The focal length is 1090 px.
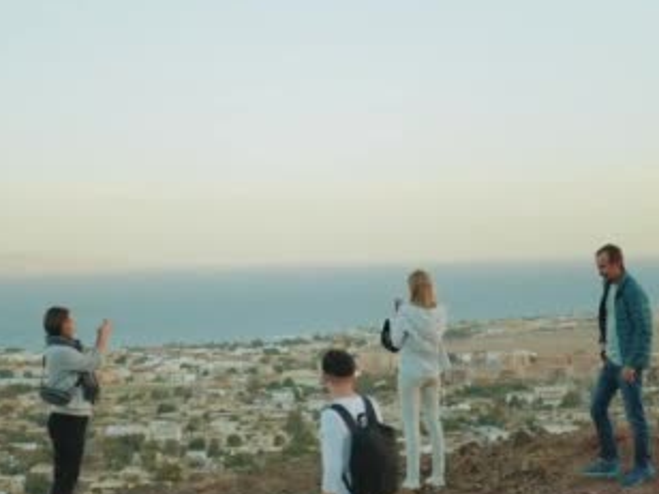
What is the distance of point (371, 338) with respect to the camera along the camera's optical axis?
136 ft

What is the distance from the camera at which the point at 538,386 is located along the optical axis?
2375cm

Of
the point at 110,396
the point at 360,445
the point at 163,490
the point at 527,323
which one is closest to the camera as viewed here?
the point at 360,445

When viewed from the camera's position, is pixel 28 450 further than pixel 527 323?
No

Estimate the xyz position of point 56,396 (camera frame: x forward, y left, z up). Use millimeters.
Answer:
(8072, 2029, -1114)

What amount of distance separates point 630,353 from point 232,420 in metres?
13.4

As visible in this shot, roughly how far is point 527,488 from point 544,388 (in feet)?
45.5

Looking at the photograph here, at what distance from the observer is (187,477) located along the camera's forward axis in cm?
1323

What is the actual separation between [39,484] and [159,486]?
3233 mm

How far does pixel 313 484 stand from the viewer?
10461 millimetres

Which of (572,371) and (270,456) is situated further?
(572,371)

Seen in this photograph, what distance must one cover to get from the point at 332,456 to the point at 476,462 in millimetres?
5623

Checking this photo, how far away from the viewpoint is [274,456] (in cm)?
1605

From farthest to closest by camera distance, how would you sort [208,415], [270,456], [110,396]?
1. [110,396]
2. [208,415]
3. [270,456]

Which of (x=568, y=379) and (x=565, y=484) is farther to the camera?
(x=568, y=379)

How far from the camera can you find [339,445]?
5.40 metres

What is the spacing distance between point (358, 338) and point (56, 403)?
3383 cm

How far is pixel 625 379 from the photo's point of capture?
889cm

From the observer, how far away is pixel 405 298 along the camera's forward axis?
921 centimetres

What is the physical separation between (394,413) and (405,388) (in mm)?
8891

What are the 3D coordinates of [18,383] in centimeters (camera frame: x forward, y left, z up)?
(2786, 800, -352)

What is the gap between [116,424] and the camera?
20.8 meters

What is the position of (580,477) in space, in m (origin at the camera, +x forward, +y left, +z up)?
(9.68, -2.21, -2.03)
